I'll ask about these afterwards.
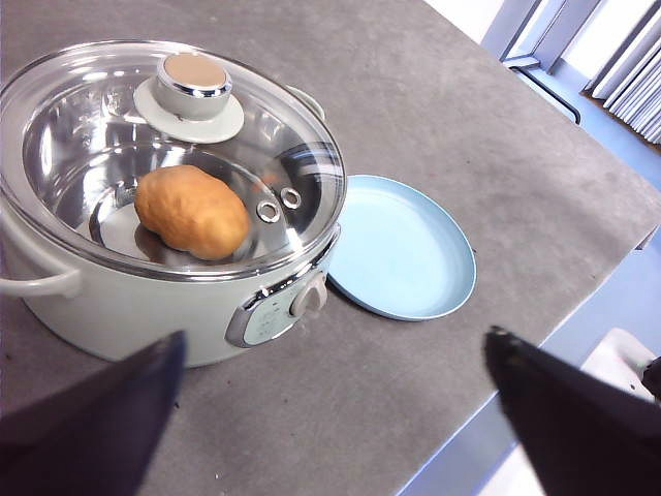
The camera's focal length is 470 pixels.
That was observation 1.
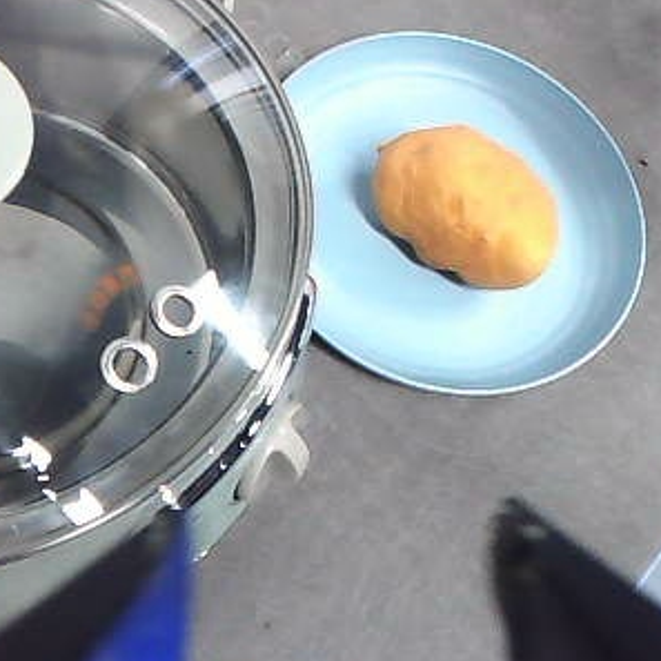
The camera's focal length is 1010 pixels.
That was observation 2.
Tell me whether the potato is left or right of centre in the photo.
right
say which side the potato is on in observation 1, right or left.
left
